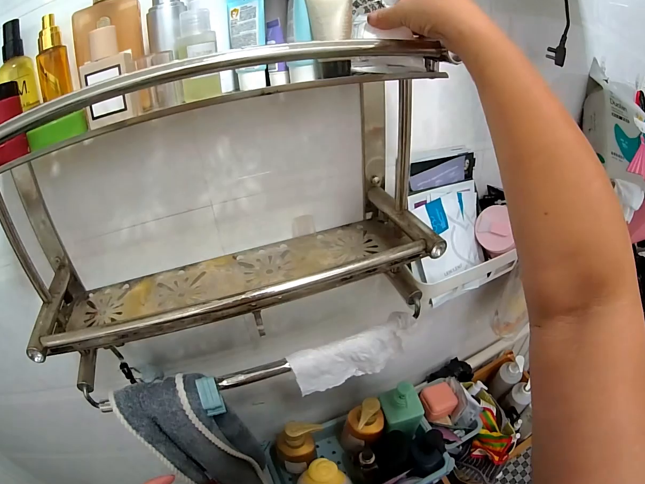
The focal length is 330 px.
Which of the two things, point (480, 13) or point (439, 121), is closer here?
point (480, 13)

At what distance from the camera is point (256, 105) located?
34.7cm

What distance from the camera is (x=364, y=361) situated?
42.2 centimetres

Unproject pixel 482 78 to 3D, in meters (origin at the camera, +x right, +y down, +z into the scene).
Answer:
(0.102, -0.103, 0.172)

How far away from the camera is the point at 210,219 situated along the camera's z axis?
0.40m

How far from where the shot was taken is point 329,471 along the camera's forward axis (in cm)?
46.5

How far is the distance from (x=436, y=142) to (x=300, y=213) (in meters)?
0.23

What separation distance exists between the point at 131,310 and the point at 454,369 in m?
0.84

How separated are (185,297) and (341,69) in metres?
0.29

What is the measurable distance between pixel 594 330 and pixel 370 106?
366 mm

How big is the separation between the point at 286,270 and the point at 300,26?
0.860 ft

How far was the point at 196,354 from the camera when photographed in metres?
0.51

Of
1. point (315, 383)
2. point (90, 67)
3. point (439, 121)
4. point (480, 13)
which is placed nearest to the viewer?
point (480, 13)

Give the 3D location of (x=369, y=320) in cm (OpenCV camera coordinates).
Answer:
(8.8, 15.0, 60.8)

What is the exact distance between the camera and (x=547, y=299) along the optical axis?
0.537 ft

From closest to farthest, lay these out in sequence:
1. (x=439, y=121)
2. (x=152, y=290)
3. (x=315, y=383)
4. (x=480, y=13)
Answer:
(x=480, y=13)
(x=152, y=290)
(x=315, y=383)
(x=439, y=121)

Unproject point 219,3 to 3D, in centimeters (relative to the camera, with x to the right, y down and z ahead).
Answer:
(-10.0, -23.0, 24.5)

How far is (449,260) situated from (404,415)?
287 mm

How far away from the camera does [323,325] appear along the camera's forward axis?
0.58 metres

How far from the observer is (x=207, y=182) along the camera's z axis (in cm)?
37.5

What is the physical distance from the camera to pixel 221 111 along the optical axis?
1.100 feet

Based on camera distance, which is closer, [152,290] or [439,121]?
[152,290]

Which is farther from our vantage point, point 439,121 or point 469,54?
point 439,121
